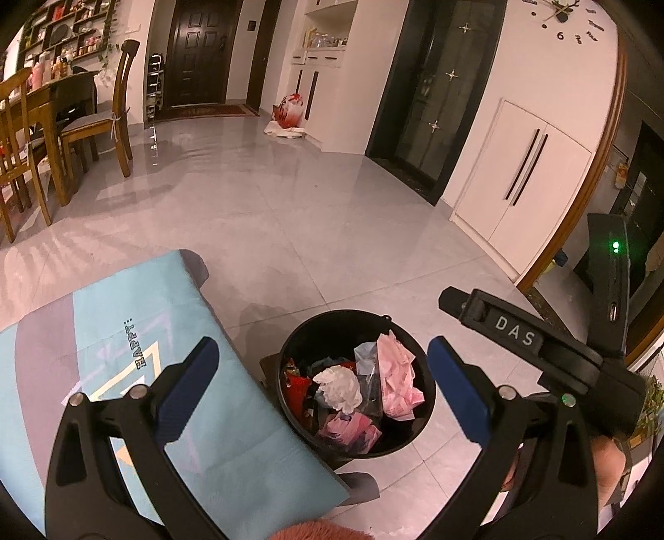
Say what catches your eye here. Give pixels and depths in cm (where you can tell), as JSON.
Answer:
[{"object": "crumpled white tissue", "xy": [338, 388], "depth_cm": 29.8}, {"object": "light blue patterned cover", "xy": [103, 353]}, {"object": "red bag", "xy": [288, 110], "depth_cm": 210.9}, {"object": "round black trash bin", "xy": [299, 344], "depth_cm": 35.8}]

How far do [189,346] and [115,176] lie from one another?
1644 mm

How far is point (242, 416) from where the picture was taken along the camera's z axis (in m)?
0.27

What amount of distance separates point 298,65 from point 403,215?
204.1 cm

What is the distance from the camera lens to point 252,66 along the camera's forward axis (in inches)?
122.80

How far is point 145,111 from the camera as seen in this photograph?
200.6 centimetres

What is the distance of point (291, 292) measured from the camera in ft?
2.78

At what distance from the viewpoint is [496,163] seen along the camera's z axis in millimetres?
1177

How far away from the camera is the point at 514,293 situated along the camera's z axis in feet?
3.81

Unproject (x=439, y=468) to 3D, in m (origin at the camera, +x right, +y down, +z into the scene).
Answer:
(0.323, 0.552, 0.483)

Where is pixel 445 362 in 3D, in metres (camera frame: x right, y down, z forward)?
(0.051, 0.038, 0.090)

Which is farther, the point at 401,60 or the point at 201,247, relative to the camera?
the point at 401,60

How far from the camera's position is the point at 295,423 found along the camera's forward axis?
0.24m

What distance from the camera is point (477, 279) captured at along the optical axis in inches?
45.60

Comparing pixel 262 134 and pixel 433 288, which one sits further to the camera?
pixel 262 134

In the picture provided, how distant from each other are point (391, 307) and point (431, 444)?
50.1cm

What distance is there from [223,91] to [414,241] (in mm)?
3953

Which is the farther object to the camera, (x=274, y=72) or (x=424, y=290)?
(x=274, y=72)
